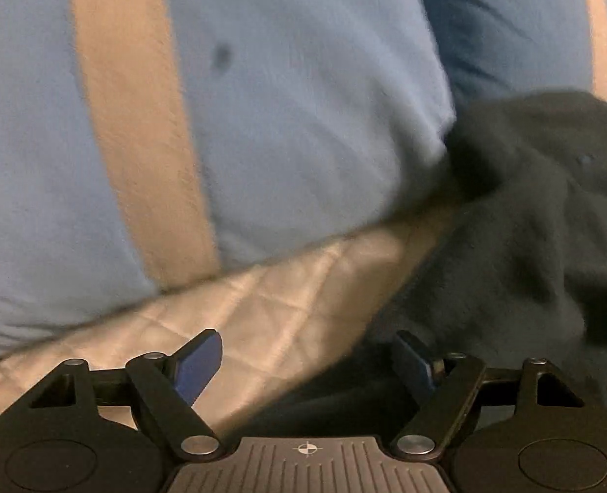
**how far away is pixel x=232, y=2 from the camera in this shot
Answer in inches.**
Roughly 7.2in from the viewpoint.

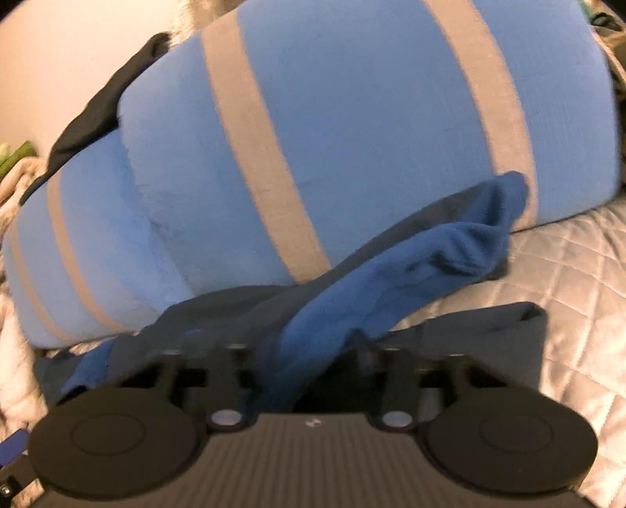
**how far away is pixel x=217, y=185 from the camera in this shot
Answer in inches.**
Roughly 10.5in from the viewpoint.

